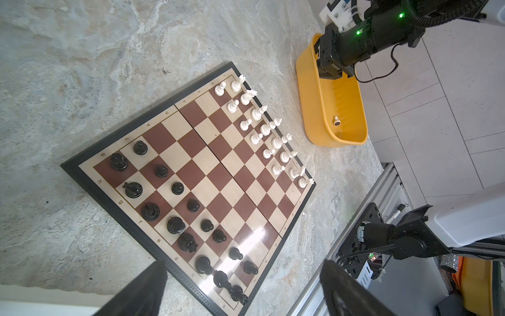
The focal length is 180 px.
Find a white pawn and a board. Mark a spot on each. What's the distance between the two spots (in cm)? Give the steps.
White pawn: pixel (220, 88), depth ≈ 29.8 cm
Board: pixel (253, 201), depth ≈ 29.8 cm
Offset in the image plane ≈ 18.7 cm
Depth offset = 29.8 - 29.8 = 0.0 cm
Distance = sqrt(offset in the image plane^2 + depth offset^2) = sqrt(18.7^2 + 0.0^2) = 18.7 cm
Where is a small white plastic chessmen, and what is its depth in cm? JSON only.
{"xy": [235, 84], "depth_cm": 31.2}
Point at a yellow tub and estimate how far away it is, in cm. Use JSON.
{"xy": [328, 98], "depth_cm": 49.1}
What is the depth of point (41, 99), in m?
0.205
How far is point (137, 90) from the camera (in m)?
0.257
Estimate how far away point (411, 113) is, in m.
0.527
